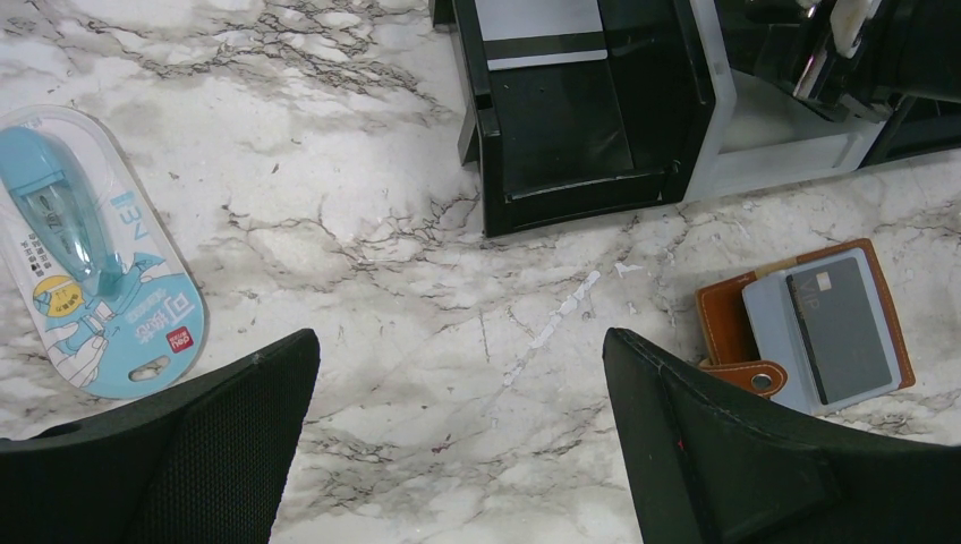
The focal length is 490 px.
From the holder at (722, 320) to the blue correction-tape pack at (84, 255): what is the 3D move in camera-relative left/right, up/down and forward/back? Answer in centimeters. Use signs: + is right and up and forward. [-34.4, 3.6, -2.8]
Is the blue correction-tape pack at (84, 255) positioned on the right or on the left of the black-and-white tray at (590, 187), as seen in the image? left
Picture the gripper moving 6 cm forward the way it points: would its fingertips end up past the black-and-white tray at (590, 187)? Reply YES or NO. NO
